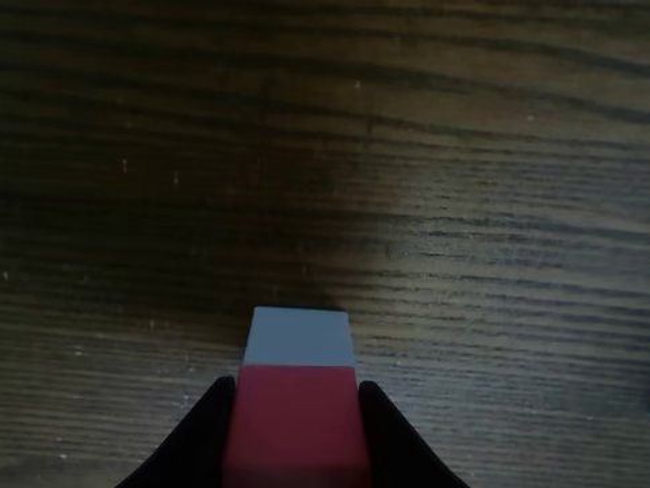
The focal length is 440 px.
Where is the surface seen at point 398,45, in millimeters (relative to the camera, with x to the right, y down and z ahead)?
(17, -45, 101)

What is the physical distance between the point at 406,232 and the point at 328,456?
0.06 m

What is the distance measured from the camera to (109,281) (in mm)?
116

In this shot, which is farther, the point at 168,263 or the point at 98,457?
the point at 98,457

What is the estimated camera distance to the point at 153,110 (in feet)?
0.34

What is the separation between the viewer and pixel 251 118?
105 mm

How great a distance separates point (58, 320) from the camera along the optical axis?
0.392 ft

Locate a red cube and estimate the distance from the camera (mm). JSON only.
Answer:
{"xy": [294, 433], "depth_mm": 80}

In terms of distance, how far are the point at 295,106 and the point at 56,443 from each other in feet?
0.42

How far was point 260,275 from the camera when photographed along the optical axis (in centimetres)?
11.8

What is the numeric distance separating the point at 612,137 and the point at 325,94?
0.07 metres

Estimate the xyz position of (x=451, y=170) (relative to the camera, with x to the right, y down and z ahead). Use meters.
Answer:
(0.031, -0.018, 0.112)

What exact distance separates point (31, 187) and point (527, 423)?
158mm

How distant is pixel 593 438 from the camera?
0.469 feet

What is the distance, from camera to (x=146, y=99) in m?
0.10

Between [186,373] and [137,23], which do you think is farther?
[186,373]

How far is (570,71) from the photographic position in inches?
4.15

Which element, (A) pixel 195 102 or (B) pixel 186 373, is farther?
(B) pixel 186 373
